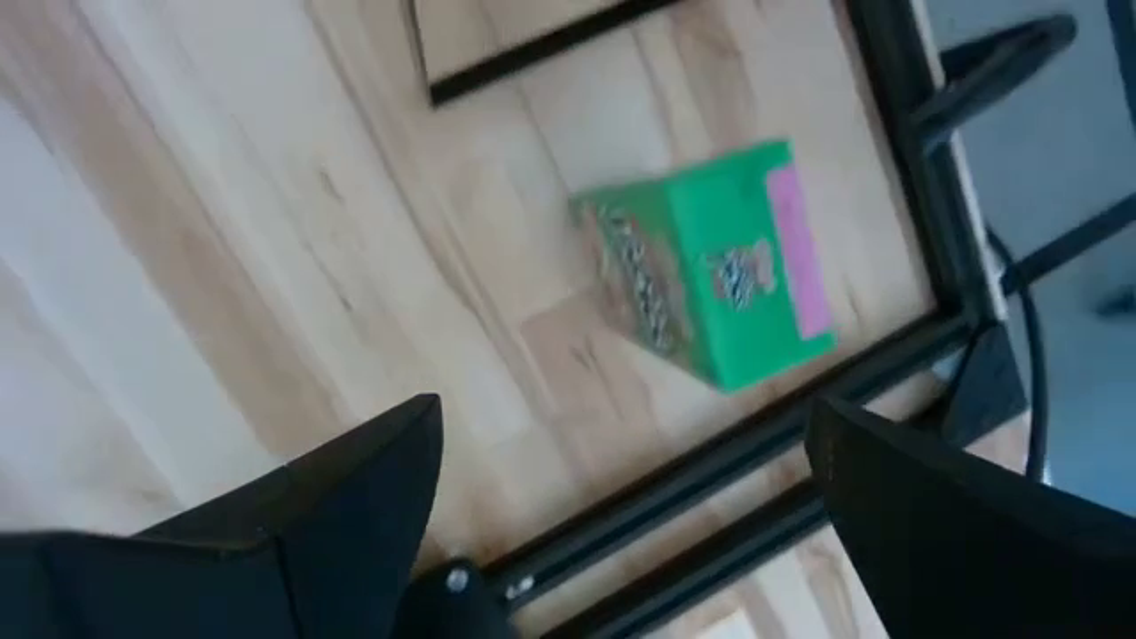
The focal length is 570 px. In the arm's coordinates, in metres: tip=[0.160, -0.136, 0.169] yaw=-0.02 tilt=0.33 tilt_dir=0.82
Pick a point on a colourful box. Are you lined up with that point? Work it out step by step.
Colourful box: at (696, 233)
Where the gripper would land: (511, 321)
Error right in the image ≈ 0.040 m
Error up in the image ≈ 0.038 m
Image right, in the arm's axes = (cos(yaw), sin(yaw)) = (cos(-0.02), sin(-0.02)) = (1.000, -0.020)
Image up, in the arm's axes = (-sin(yaw), cos(yaw)) = (0.020, 1.000)
Move = error right × image right + error up × image up = 0.040 × (1.000, -0.020) + 0.038 × (0.020, 1.000) = (0.041, 0.037) m
Goal = tip + move = (0.160, -0.136) + (0.041, 0.037) = (0.201, -0.099) m
Length of the move = √(0.041² + 0.037²) = 0.055 m
Lined up (within 0.02 m)? 0.055 ≥ 0.02, so no
